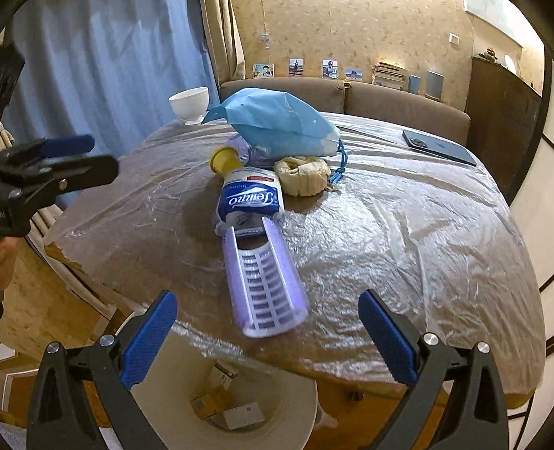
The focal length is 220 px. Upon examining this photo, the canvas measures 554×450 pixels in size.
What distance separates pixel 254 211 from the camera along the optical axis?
0.178 metres

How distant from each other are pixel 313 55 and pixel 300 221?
1.776 meters

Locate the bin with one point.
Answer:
[179,423]

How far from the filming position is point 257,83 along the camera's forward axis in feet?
4.552

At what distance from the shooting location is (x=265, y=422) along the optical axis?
0.943 feet

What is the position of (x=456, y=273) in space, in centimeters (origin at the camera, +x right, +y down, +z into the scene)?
(15.6, 4.0, 14.3)

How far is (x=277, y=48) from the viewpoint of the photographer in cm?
137.6

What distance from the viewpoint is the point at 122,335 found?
6.4 cm

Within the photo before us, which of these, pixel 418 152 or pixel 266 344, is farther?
pixel 418 152

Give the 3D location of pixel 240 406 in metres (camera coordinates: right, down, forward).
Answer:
(-0.065, 0.339, 0.313)

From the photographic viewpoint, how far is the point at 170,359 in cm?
31.0

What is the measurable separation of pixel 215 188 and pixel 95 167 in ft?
0.503

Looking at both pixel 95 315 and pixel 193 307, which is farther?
pixel 95 315

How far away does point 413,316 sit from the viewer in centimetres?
12.5

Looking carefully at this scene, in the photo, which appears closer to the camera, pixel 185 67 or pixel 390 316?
pixel 390 316

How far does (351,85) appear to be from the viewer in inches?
49.56

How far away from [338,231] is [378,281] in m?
0.056

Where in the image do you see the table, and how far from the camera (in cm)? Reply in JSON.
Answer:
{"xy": [407, 249], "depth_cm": 16.6}

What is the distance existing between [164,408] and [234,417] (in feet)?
0.455
